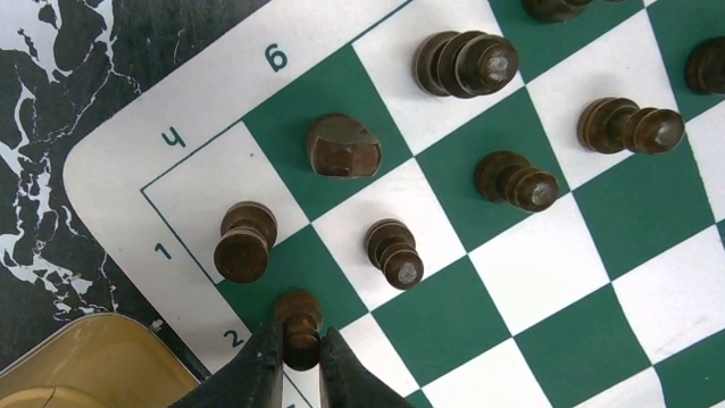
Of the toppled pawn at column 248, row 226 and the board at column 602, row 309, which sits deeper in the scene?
The board.
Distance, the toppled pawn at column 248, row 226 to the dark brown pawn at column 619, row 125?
~104 mm.
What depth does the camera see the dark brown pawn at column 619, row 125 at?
~131 mm.
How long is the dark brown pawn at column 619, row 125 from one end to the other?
~27 mm.
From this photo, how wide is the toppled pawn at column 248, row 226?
~13 mm.
